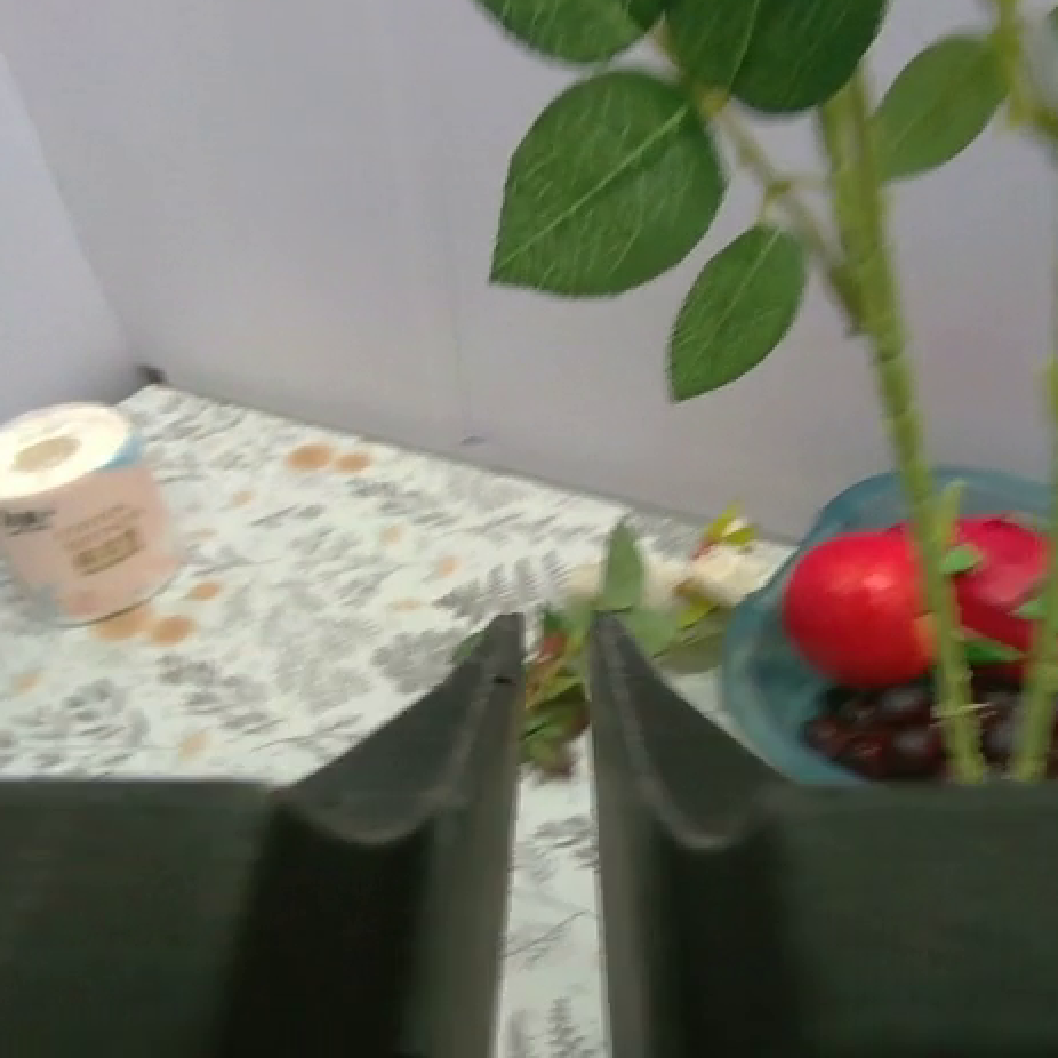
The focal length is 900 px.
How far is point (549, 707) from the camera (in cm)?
49.3
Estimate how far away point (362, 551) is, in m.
0.636
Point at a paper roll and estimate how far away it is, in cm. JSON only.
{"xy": [55, 485], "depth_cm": 53.8}
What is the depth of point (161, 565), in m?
0.616
